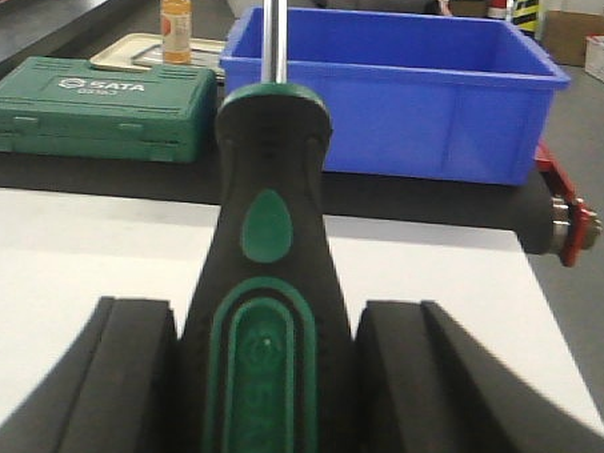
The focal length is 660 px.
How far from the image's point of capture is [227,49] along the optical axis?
36.51 inches

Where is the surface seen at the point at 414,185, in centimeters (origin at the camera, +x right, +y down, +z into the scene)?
(16.5, -6.1, 98.2)

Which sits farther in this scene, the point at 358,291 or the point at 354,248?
the point at 354,248

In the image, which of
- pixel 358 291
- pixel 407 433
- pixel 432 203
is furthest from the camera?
pixel 432 203

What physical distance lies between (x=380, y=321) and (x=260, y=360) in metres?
0.020

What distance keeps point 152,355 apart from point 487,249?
33.79 inches

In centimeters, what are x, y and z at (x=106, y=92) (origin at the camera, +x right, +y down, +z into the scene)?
(-31.2, -21.3, 102.6)

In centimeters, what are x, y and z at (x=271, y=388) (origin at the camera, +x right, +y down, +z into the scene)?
(-0.4, 2.2, 9.4)

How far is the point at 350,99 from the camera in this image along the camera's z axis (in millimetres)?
919

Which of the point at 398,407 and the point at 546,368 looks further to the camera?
the point at 546,368

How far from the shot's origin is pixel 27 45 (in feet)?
3.847

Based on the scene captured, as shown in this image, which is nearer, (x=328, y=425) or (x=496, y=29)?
(x=328, y=425)

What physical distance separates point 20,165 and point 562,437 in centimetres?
101.3

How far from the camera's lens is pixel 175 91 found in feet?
3.441

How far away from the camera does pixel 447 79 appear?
34.90 inches

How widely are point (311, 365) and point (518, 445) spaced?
31 mm

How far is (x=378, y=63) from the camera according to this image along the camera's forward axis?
1211 mm

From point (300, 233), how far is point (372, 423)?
1.22 inches

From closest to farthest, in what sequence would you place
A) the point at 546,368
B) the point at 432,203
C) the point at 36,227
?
the point at 546,368 < the point at 36,227 < the point at 432,203

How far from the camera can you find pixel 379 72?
883 mm

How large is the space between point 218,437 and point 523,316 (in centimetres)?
74.4

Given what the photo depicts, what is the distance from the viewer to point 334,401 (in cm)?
9.6

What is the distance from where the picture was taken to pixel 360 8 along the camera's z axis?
5.190 feet
